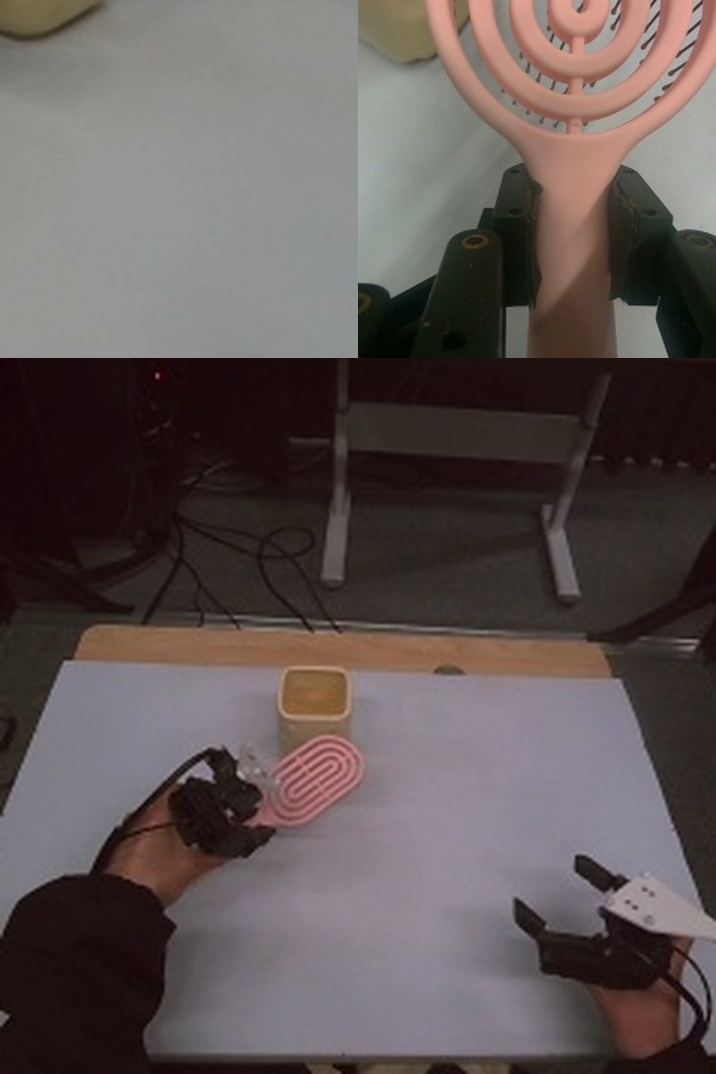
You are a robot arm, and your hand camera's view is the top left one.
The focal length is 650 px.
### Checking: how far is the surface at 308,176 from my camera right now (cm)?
~26.8 cm

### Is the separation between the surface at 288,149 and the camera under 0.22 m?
No

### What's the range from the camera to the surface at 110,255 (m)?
~0.226 m

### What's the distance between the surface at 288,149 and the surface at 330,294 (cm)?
~8.3 cm

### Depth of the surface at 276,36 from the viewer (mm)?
~372 mm

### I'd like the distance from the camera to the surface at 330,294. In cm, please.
~21.6 cm

